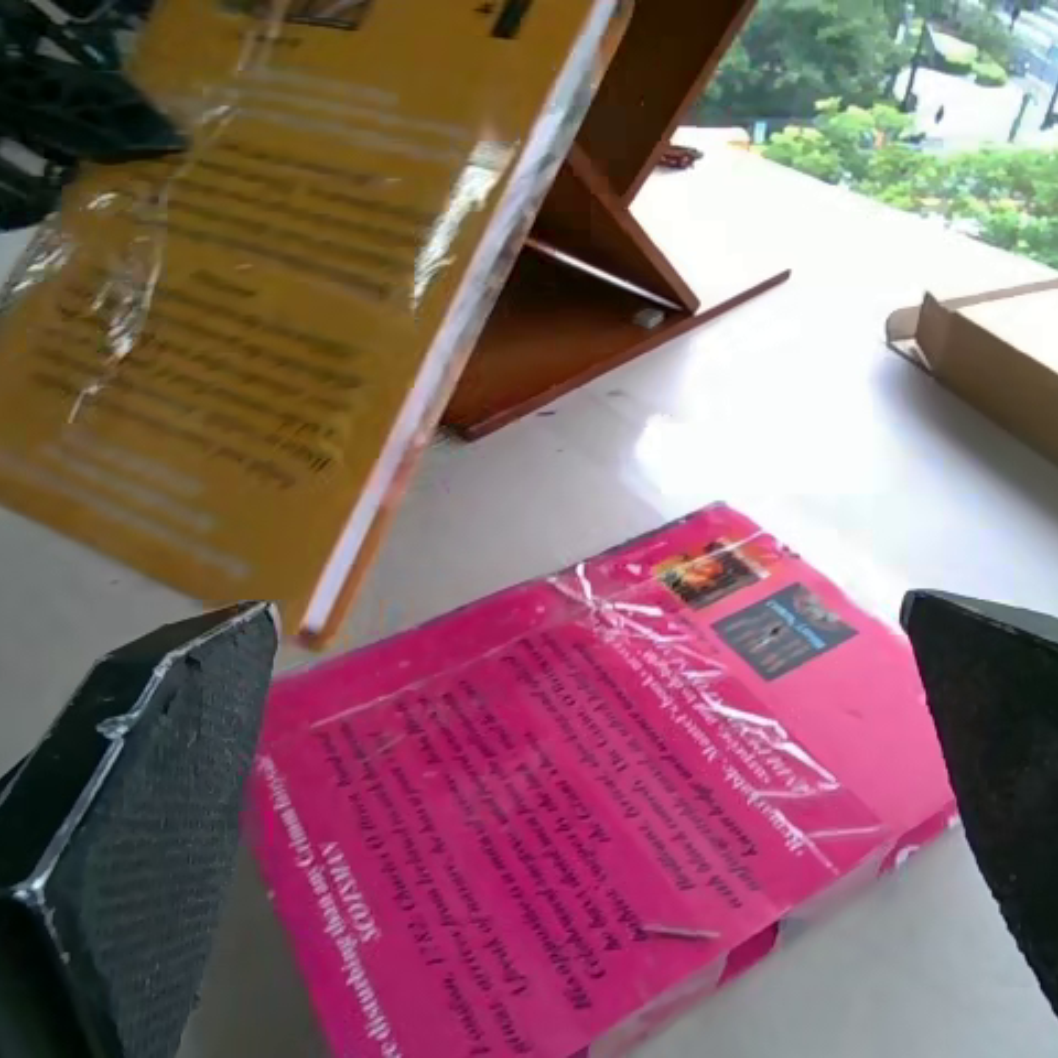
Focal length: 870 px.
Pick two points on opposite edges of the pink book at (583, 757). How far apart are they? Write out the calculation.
Real span: about 14.9 cm
Edge pixels: (515, 587), (684, 1008)
Span in pixels = sqrt((684 - 515)^2 + (1008 - 587)^2) = 454 px
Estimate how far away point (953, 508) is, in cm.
38.8
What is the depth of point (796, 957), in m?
0.240
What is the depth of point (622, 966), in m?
0.216
